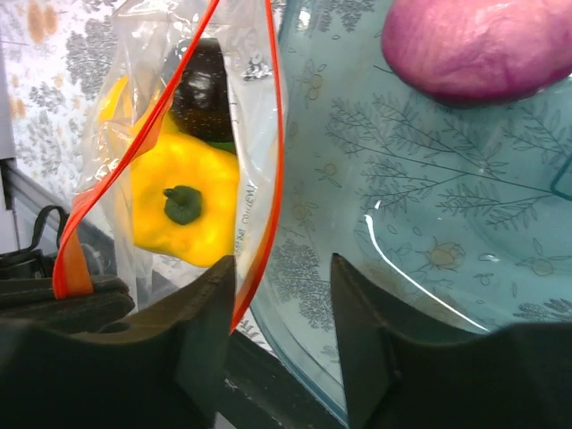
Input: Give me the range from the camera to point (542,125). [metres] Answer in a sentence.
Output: The distance between the lens and point (542,125) is 0.166 m.
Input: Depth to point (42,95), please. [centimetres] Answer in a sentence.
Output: The camera sees point (42,95) at a depth of 46.2 cm.
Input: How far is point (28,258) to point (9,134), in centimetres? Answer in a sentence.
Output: distance from point (28,258) to point (9,134) is roughly 31.3 cm
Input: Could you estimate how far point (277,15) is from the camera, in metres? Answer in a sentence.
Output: Measured from the camera, point (277,15) is 0.235 m away.
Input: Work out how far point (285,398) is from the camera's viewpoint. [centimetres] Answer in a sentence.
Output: The distance from the camera to point (285,398) is 31.7 cm.
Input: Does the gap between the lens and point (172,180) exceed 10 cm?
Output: Yes
